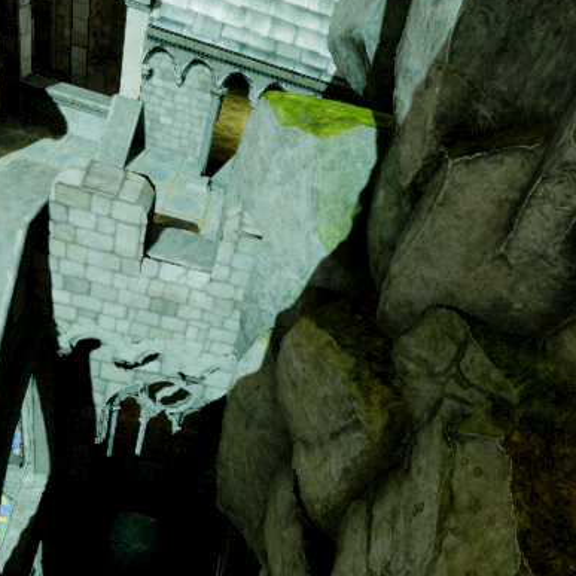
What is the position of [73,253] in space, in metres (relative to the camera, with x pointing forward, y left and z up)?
(7.10, 3.27, 0.52)

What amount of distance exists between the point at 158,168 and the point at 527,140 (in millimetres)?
9773

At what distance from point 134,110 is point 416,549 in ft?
37.3

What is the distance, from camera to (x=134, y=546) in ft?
60.0

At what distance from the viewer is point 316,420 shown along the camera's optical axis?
5851mm

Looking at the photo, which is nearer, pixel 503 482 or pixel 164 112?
pixel 503 482

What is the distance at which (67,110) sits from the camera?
11.9 metres

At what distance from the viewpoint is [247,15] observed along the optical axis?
37.0 feet

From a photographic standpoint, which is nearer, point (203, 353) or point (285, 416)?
point (285, 416)

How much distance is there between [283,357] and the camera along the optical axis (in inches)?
244

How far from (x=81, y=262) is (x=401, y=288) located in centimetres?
484

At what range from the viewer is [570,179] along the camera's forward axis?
3.76 m

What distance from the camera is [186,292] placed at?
761 cm

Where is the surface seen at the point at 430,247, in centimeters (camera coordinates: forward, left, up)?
(488, -143, 41)

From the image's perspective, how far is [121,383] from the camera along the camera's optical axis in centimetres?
1031

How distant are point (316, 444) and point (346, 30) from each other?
21.3 ft

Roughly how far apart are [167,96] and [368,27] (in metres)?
6.21

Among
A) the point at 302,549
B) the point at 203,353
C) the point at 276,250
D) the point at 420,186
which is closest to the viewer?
the point at 420,186

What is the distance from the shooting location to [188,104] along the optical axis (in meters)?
12.0

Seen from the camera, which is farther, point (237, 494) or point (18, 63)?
point (18, 63)

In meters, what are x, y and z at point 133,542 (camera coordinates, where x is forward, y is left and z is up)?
(18.37, 6.10, -9.97)

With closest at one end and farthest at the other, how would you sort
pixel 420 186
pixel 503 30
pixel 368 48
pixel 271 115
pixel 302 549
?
pixel 503 30 < pixel 420 186 < pixel 302 549 < pixel 271 115 < pixel 368 48

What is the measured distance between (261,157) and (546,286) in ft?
13.0
